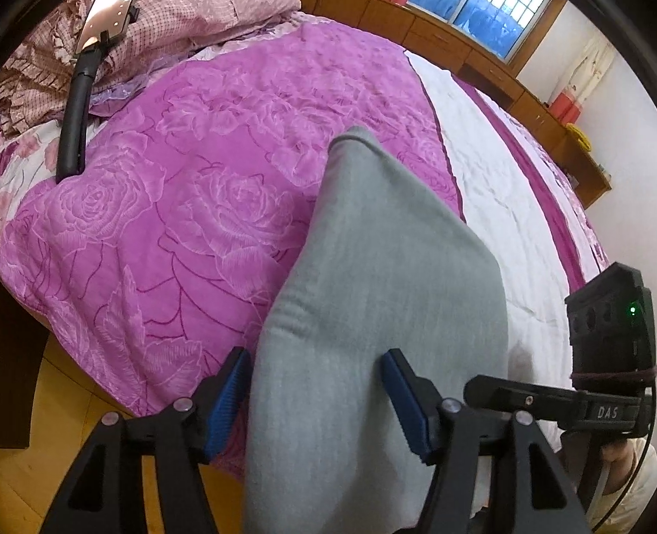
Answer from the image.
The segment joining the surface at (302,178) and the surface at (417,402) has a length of 0.174 m.
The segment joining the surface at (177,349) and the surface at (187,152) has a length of 0.150 m.
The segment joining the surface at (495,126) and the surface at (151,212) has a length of 0.927 m.
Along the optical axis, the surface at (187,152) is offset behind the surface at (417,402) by 0.094 m.
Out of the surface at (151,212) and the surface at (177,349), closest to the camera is the surface at (177,349).
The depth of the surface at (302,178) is 0.198 m.
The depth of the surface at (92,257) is 0.103 m.
